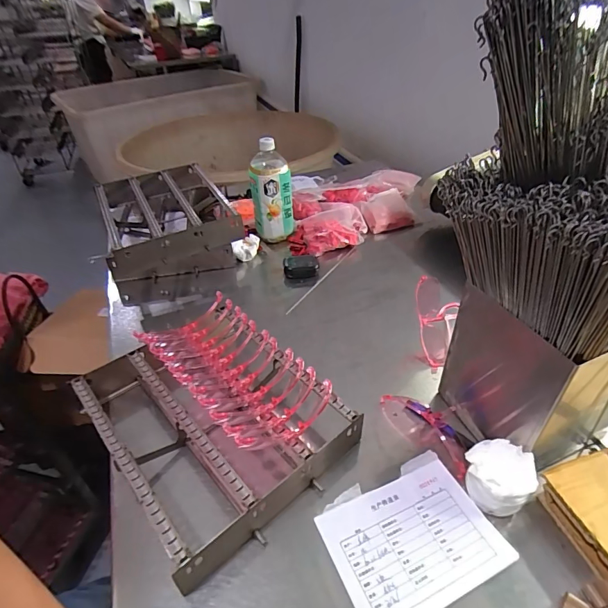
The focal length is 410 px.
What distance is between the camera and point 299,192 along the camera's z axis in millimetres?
1060

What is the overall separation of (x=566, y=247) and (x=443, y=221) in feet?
2.353

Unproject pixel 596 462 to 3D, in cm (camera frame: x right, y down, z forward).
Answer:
(34.5, 18.7, 47.9)

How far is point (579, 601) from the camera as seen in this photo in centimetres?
39.0

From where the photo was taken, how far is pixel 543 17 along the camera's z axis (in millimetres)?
354

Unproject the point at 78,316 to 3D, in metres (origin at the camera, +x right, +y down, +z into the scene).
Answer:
(-0.585, 0.032, 1.054)

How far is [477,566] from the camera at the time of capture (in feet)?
1.378

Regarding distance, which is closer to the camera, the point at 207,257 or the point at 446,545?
the point at 446,545

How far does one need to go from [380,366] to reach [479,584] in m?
0.305

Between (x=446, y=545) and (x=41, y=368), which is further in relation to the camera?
(x=41, y=368)

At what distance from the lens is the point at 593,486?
0.452 metres

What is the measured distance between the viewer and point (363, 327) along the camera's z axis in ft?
2.327

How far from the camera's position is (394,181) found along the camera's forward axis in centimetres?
115.1

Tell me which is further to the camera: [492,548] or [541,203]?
[492,548]

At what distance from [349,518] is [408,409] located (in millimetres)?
178

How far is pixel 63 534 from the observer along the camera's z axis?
1.078 meters

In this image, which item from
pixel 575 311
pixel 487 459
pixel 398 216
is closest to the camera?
pixel 575 311

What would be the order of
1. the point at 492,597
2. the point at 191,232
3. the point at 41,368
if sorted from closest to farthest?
the point at 492,597
the point at 191,232
the point at 41,368

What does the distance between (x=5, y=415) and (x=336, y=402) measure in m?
0.951

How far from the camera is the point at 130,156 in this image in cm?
209.1

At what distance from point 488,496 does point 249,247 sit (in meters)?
0.652

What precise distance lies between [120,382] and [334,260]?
52.4 centimetres

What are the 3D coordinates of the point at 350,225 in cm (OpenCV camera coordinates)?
(11.1, -18.8, 97.6)
